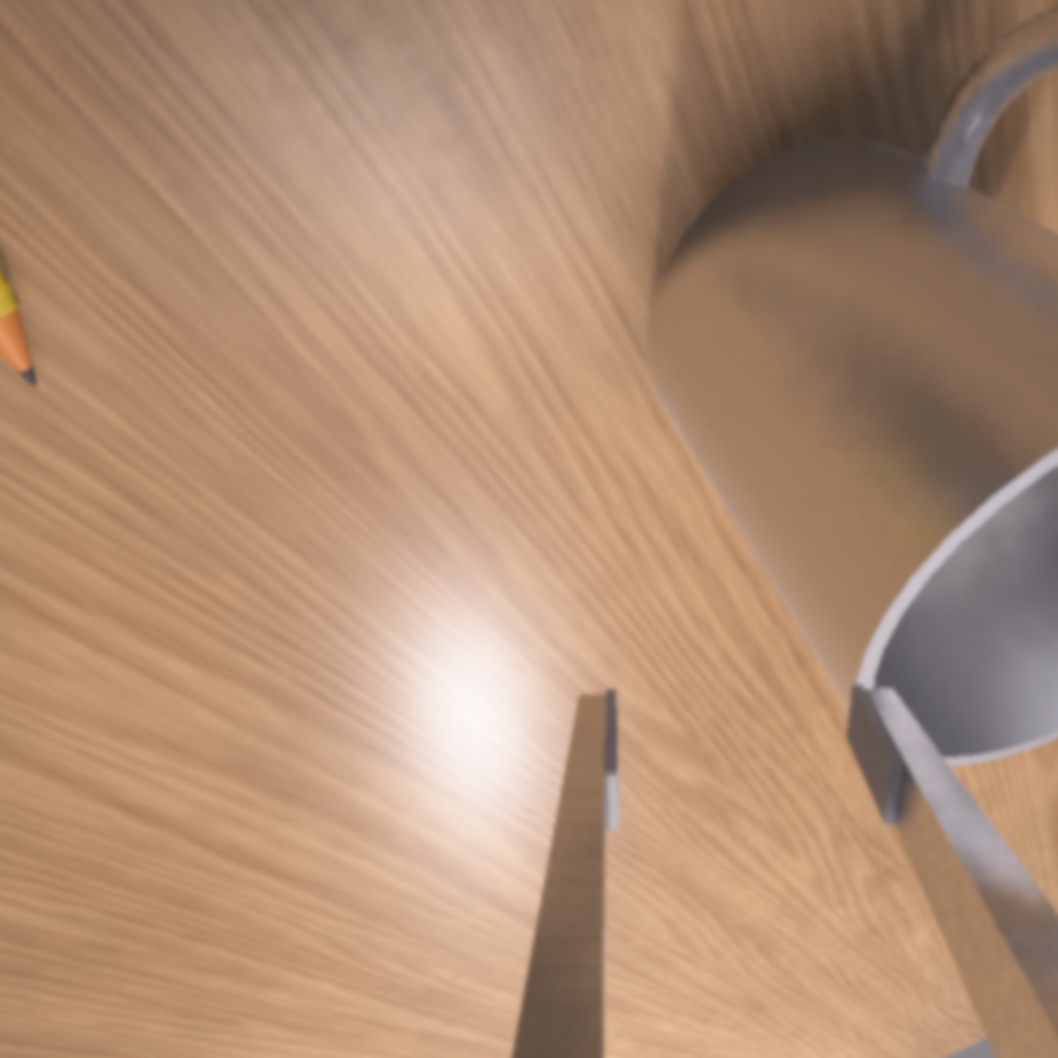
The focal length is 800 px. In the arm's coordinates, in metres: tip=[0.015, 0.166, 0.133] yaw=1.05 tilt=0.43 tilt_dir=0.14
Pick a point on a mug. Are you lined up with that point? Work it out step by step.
Mug: at (984, 369)
Spot straight below the gripper: (541, 310)
Gap right in the picture ≈ 0.047 m
Gap up in the picture ≈ 0.026 m (measured parallel to the ground, though from here the point appears below the landing spot)
Picture right, in the arm's axes = (cos(yaw), sin(yaw)) = (cos(1.05), sin(1.05)) = (0.498, 0.867)
Picture up, in the arm's axes = (-sin(yaw), cos(yaw)) = (-0.867, 0.498)
Move = gap right * picture right + gap up * picture up = 0.047 * (0.498, 0.867) + 0.026 * (-0.867, 0.498) = (0.001, 0.054) m
Goal = tip + move = (0.015, 0.166) + (0.001, 0.054) = (0.016, 0.220) m
Length of the move = sqrt(0.001^2 + 0.054^2) = 0.054 m
Lined up (within 0.02 m)? 0.054 >= 0.02, so no
